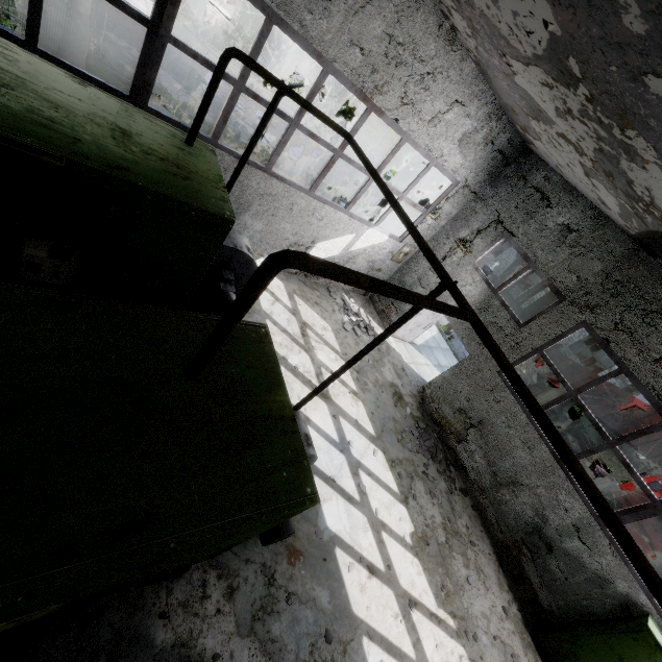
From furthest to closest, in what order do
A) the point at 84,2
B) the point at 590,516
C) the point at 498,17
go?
1. the point at 84,2
2. the point at 590,516
3. the point at 498,17

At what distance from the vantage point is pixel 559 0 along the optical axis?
2939mm

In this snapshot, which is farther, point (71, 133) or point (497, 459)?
point (497, 459)

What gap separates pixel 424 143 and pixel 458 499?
31.3 feet

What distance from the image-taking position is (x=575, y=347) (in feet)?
98.6

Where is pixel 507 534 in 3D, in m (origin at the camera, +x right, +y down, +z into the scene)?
(4.70, 5.42, 8.88)

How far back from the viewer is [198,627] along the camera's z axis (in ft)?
14.1

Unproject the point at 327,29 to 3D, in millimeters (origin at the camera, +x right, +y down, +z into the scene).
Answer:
(-53, -5312, 5885)

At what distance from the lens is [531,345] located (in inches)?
354

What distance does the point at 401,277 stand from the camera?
12341 millimetres

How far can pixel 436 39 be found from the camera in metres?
6.59

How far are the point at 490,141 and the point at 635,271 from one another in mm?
4853

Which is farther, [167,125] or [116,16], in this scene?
[116,16]

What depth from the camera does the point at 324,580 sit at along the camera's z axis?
566cm

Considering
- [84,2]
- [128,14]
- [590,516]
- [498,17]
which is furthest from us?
[84,2]

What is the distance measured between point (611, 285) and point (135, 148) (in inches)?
393

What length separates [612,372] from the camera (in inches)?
305

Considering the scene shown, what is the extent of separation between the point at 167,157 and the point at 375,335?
27.8 ft

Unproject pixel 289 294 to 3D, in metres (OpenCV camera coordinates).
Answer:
(-1.25, -1.10, 10.06)

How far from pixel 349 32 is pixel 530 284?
111 ft

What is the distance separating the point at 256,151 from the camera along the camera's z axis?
14.6 metres

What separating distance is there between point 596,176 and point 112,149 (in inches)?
317
